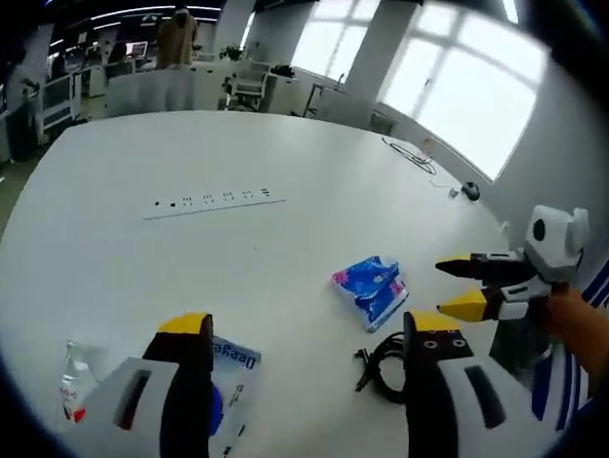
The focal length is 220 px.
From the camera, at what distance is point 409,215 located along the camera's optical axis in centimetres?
61.3

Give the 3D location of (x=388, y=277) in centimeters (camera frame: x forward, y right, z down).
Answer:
(35.5, 14.7, 8.7)

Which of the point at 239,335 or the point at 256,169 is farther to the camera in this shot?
the point at 256,169

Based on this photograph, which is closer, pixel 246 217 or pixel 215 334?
pixel 215 334

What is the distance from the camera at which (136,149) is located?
1.380 ft

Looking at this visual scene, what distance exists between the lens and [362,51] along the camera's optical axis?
2.153m

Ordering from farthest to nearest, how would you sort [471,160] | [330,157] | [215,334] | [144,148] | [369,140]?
[471,160]
[369,140]
[330,157]
[144,148]
[215,334]

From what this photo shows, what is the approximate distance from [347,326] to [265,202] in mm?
281

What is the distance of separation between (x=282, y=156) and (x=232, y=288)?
0.442 m

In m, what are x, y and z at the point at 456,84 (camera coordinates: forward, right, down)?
(1.460, 1.608, -1.503)

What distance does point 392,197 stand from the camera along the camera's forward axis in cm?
65.5

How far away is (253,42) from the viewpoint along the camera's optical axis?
3868mm

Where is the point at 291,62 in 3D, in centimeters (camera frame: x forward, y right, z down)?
(338.4, -27.5, -332.9)

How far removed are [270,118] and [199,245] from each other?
0.744 metres

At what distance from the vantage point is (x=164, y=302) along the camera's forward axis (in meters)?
0.228

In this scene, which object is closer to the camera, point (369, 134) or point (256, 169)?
point (256, 169)

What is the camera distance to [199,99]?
87.45 inches

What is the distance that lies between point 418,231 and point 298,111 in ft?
10.531

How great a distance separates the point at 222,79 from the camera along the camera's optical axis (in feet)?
7.511

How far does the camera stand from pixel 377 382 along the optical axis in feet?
0.729

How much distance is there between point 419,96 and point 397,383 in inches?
104.12

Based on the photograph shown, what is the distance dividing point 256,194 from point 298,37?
14.740 feet

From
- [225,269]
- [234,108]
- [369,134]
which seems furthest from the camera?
[234,108]
